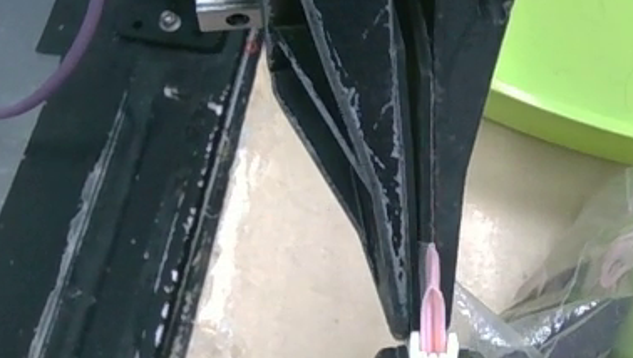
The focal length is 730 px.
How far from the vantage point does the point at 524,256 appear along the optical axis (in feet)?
1.375

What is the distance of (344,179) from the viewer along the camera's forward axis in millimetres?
181

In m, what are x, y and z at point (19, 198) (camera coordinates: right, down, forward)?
(-0.171, 0.012, 0.464)

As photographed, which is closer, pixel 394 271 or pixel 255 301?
pixel 394 271

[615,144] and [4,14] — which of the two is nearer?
[615,144]

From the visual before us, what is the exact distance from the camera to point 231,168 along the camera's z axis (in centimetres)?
46.5

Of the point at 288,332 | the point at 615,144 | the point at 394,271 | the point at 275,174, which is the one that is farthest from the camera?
the point at 275,174

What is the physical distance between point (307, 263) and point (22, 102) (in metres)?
0.190

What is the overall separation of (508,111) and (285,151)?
0.143 meters

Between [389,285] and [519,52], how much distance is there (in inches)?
13.83

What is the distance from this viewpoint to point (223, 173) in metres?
0.464

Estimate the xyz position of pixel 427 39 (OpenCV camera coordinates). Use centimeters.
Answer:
(2.2, -2.7, 14.1)

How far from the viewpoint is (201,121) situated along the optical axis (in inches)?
18.81

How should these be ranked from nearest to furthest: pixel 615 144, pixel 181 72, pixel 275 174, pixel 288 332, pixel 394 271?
pixel 394 271
pixel 615 144
pixel 288 332
pixel 275 174
pixel 181 72

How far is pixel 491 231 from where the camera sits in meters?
0.428

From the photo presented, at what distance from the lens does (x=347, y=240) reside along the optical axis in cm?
43.8

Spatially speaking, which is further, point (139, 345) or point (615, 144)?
point (139, 345)

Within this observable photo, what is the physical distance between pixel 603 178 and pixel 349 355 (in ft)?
0.622

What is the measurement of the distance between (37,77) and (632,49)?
1.277 feet

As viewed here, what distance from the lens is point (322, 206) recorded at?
17.67 inches

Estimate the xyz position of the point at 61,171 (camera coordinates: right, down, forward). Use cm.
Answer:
(-14.9, -0.4, 46.8)

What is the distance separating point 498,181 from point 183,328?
0.203 meters

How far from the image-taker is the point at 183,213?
1.487 feet
